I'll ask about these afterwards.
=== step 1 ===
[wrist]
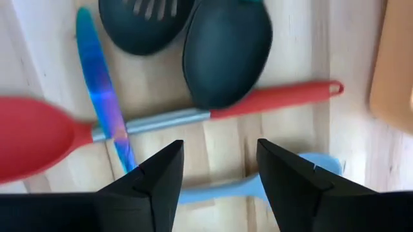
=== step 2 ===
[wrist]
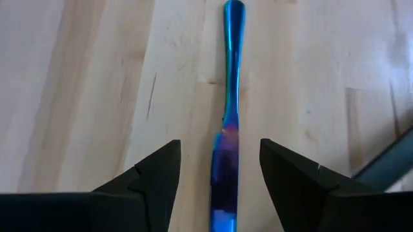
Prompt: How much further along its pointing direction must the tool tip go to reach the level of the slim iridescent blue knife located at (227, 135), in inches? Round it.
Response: 2 inches.

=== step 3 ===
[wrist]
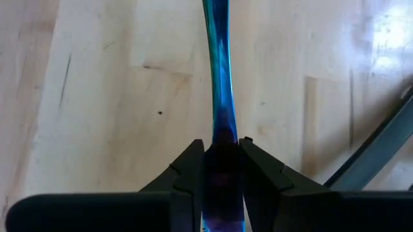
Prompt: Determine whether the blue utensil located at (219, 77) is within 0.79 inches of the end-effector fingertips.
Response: No.

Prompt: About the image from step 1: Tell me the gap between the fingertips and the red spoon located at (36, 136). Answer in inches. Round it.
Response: 7 inches.

